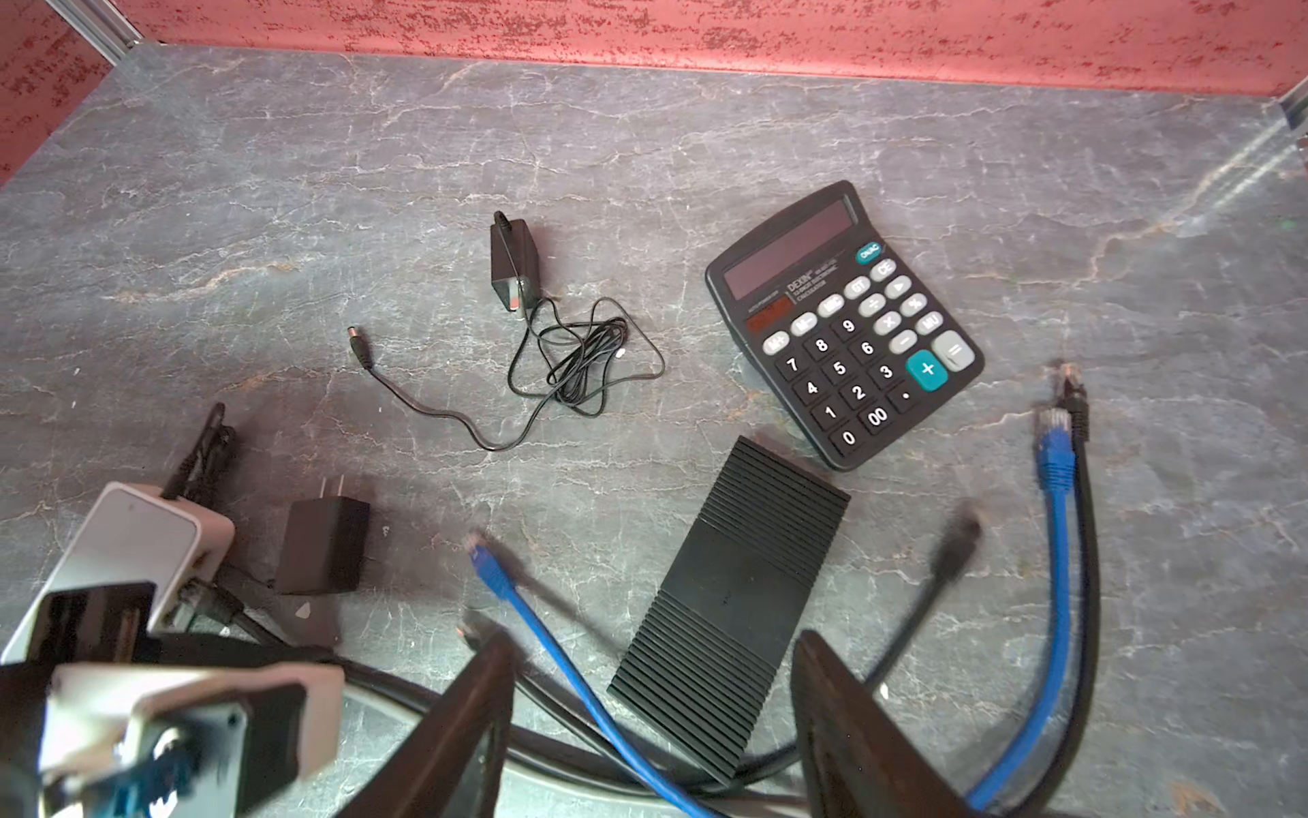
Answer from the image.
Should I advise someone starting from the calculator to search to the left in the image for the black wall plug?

yes

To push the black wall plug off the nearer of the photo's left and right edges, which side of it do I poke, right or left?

right

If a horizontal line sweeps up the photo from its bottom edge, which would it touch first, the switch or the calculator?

the switch

